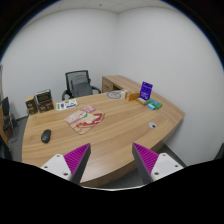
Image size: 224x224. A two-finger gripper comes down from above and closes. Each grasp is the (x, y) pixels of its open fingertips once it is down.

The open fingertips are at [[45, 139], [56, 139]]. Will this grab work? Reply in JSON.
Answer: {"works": false, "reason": "finger_hits_object"}

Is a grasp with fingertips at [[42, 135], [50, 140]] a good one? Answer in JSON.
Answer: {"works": true}

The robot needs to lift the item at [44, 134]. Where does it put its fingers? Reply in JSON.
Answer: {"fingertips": [[40, 140], [50, 141]]}

